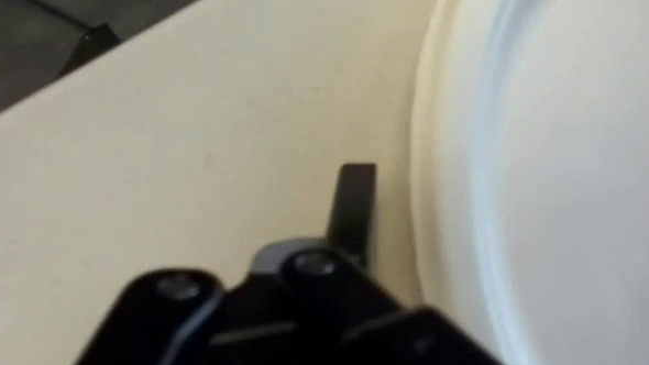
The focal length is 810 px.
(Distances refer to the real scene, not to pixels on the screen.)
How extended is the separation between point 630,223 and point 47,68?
2.988 feet

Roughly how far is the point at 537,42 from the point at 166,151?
10.3 centimetres

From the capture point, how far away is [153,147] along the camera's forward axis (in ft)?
0.539

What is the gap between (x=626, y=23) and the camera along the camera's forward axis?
223 mm

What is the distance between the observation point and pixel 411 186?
17.0 cm

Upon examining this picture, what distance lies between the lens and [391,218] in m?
0.184

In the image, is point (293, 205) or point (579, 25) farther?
point (579, 25)

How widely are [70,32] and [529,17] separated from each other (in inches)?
35.71

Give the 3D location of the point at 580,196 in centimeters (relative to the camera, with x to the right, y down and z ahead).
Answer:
(6.8, 0.4, 20.9)

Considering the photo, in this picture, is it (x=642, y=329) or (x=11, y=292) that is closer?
(x=11, y=292)

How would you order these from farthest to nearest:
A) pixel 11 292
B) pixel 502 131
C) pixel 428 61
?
pixel 502 131, pixel 428 61, pixel 11 292

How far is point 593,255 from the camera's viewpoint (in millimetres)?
208

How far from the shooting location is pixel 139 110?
164mm

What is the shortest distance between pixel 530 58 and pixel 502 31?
0.077ft

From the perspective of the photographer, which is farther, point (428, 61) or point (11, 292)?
point (428, 61)

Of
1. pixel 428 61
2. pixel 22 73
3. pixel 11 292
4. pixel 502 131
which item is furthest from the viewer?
pixel 22 73

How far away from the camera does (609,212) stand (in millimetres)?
212

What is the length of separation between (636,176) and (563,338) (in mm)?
51

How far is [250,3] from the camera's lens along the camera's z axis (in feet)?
0.578

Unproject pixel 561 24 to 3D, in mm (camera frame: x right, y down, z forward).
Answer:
(65, -43, 212)

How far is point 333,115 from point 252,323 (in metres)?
0.074

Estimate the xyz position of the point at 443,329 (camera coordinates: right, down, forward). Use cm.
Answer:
(1.4, 1.7, 9.7)

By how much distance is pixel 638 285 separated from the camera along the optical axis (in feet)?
0.702
